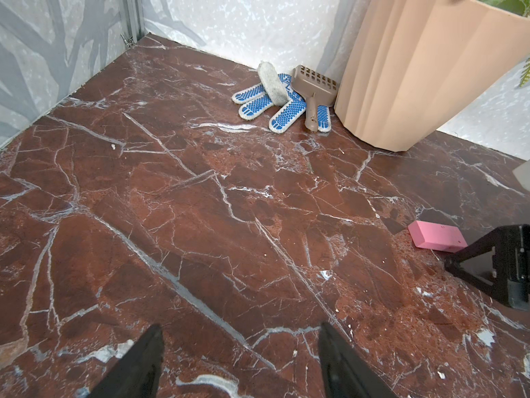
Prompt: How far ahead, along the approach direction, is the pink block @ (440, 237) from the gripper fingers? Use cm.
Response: 16.8

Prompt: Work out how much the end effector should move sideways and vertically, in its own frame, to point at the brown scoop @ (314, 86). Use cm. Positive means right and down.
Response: [+13.7, -8.0]

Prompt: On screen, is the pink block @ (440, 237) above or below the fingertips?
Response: above

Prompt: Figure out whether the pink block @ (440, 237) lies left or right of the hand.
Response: right

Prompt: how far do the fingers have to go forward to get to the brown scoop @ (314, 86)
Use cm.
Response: 38.3

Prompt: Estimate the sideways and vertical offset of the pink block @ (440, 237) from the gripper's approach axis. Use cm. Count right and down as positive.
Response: [+24.7, +7.1]

